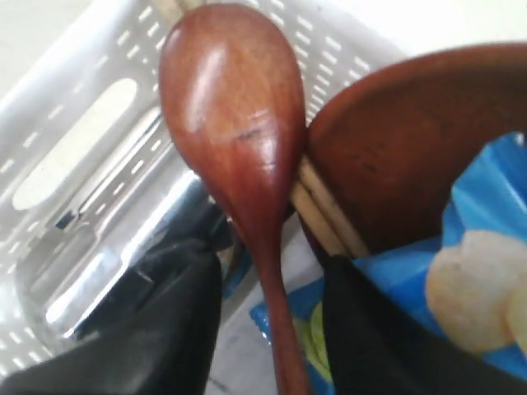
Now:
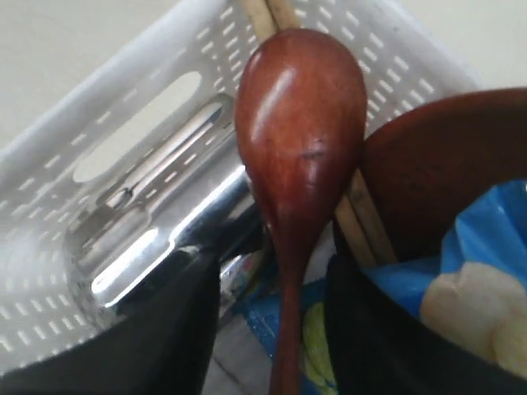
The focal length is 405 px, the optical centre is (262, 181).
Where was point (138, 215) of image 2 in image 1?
[87, 236]
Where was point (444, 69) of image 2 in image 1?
[374, 44]
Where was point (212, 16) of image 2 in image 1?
[129, 18]
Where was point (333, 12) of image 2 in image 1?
[259, 1]
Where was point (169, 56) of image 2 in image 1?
[90, 66]
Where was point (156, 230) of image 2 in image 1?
[106, 250]
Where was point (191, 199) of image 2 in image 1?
[140, 211]
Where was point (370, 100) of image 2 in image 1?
[315, 85]
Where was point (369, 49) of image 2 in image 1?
[301, 33]
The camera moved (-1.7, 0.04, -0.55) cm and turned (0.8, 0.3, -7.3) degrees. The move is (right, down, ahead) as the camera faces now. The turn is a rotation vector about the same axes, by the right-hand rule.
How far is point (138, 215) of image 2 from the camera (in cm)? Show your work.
In image 1: (87, 236)
Lens distortion: small
Without the rotation = (87, 236) rotated by (-0.8, -0.3, 7.3) degrees = (78, 219)
Disparity in x = 78 - 138 = -60 px
Pixels from centre = 78 - 262 = -184 px
Depth = (focal length × move right - pixels from centre × move ahead) / disparity = (405 × (-1.7) - (-184) × (-0.55)) / (-60) = (-688.5 - 101.2) / (-60) = -789.7 / (-60) = 13.2 cm
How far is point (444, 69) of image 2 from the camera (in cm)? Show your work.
In image 1: (374, 44)
Lens distortion: small
Without the rotation = (374, 44) rotated by (-0.8, -0.3, 7.3) degrees = (387, 66)
Disparity in x = 387 - 444 = -57 px
Pixels from centre = 387 - 262 = 125 px
Depth = (focal length × move right - pixels from centre × move ahead) / disparity = (405 × (-1.7) - 125 × (-0.55)) / (-57) = (-688.5 - (-68.75)) / (-57) = -619.75 / (-57) = 10.9 cm
